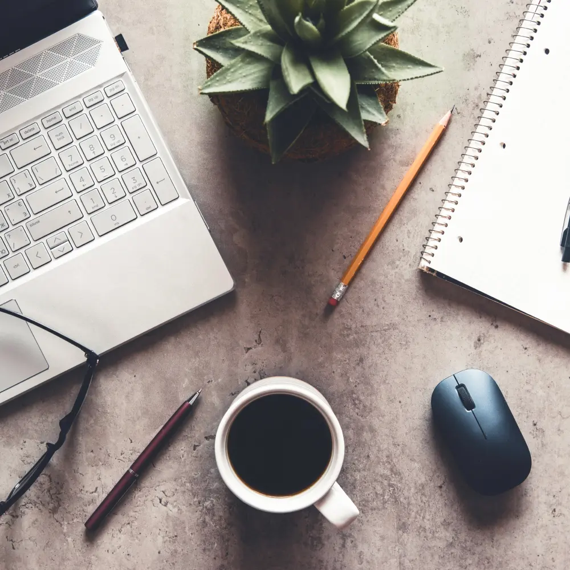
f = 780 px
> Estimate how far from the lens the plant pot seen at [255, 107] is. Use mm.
527 millimeters.
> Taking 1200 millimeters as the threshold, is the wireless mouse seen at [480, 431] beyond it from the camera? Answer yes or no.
No.
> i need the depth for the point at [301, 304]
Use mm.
640 millimeters.
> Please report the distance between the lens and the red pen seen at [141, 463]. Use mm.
628 millimeters.
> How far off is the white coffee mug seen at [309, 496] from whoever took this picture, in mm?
564 millimeters.
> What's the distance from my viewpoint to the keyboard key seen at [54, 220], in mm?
586 millimeters.
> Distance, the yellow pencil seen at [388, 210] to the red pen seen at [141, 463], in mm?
284 millimeters.
